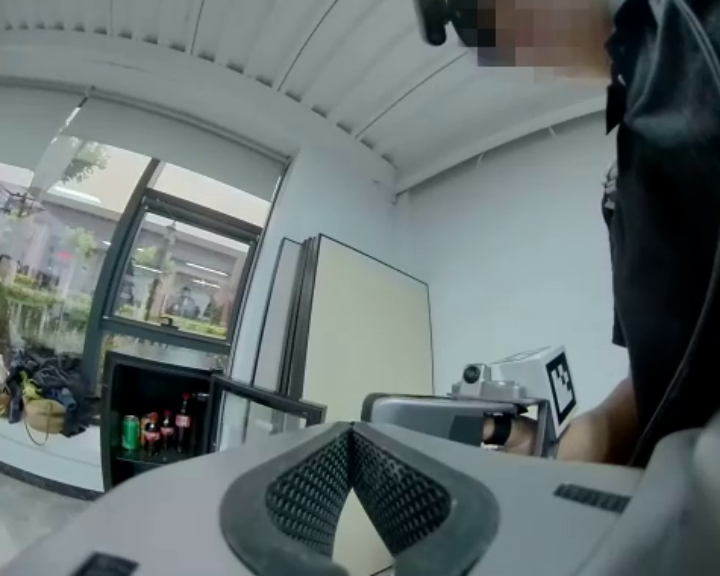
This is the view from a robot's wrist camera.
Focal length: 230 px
Weighing the spot at x=526, y=197 against the spot at x=464, y=162 for camera distance, the nearer is the spot at x=526, y=197.
The segment joining the spot at x=519, y=264 and the spot at x=340, y=162 has a length of 5.2 ft.
From the lens, the spot at x=340, y=162 is about 6.1 ft away.
The camera sees the spot at x=520, y=249 at a depth of 4.1 ft.
